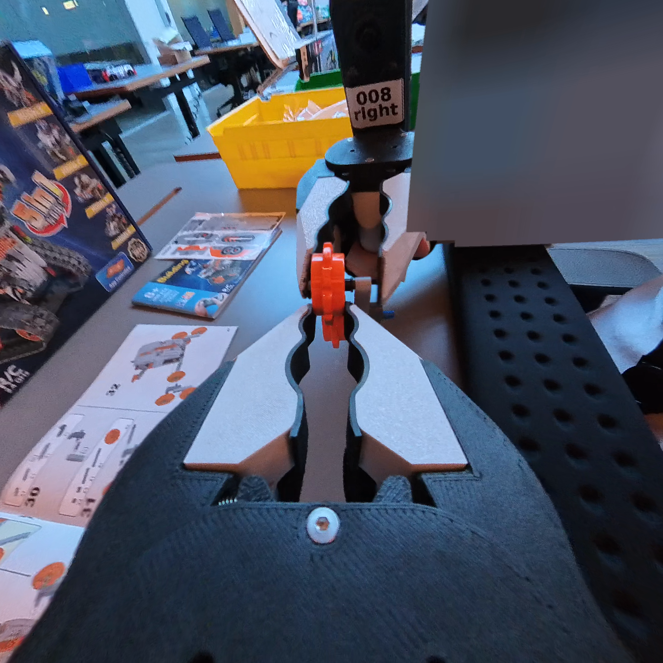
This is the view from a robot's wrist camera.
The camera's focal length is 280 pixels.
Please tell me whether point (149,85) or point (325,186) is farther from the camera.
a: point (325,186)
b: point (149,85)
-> b
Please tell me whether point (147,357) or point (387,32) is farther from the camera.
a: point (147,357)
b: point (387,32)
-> a
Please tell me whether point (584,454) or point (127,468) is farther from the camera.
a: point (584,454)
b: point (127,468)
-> a
